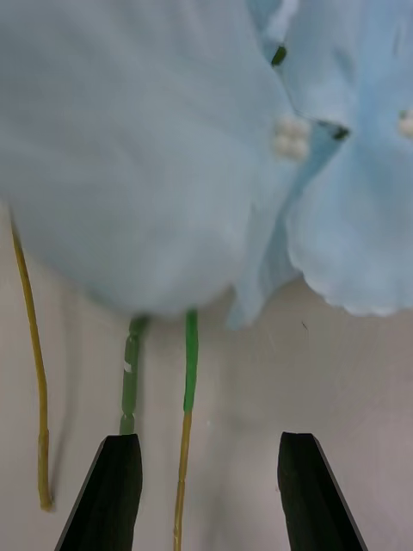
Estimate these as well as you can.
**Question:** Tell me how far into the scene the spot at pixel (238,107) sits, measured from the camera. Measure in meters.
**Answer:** 0.142 meters

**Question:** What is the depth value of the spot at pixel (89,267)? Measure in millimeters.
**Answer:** 152 millimeters

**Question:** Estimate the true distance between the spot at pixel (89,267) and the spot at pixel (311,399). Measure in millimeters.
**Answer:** 106 millimeters

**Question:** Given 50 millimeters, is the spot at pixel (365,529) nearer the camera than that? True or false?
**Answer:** False

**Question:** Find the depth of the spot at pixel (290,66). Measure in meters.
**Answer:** 0.136 meters

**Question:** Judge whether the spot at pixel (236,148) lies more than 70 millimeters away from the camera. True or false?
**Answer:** True

